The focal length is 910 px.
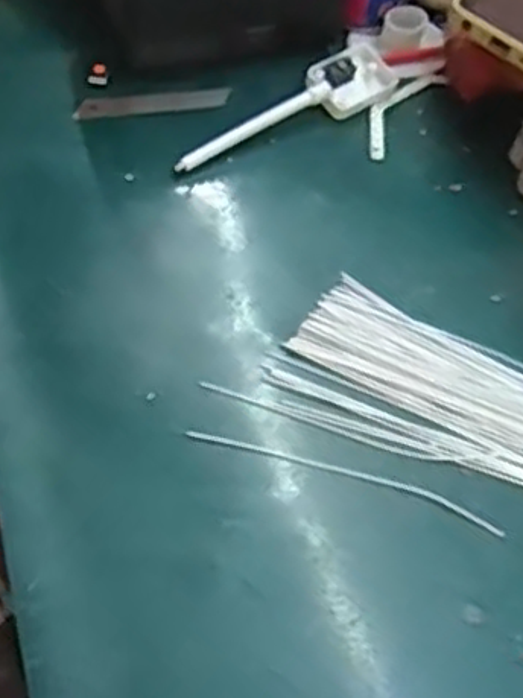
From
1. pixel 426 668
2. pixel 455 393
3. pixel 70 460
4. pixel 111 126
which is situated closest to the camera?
pixel 426 668

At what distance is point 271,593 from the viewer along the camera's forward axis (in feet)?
1.19

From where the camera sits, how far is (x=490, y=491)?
0.41 metres

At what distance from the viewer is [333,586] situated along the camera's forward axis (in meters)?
0.37

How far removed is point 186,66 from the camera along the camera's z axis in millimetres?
577

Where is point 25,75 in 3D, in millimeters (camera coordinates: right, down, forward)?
(-146, -168, 549)

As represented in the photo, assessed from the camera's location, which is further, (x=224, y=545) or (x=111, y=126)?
(x=111, y=126)

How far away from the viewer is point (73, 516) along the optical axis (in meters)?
0.38

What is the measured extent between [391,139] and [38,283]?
23.0 centimetres

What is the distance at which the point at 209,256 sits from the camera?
0.49 meters

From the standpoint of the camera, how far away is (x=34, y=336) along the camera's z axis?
0.44 m

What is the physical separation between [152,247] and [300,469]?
158 millimetres

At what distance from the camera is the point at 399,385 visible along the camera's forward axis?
17.42 inches

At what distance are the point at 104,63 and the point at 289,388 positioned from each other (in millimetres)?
256

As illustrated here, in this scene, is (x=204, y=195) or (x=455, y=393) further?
(x=204, y=195)

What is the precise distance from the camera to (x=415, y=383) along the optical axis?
0.44 metres

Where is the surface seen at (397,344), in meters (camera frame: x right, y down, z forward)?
(0.064, -0.001, 0.458)

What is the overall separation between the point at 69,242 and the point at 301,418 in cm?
16.5

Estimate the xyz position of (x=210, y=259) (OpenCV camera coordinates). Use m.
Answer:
(-0.029, -0.047, 0.488)

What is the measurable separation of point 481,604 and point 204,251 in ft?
0.74

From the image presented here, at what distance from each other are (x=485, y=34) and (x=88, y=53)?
9.00 inches

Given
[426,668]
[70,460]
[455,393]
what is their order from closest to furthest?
[426,668]
[70,460]
[455,393]

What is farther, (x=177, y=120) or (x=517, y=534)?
(x=177, y=120)
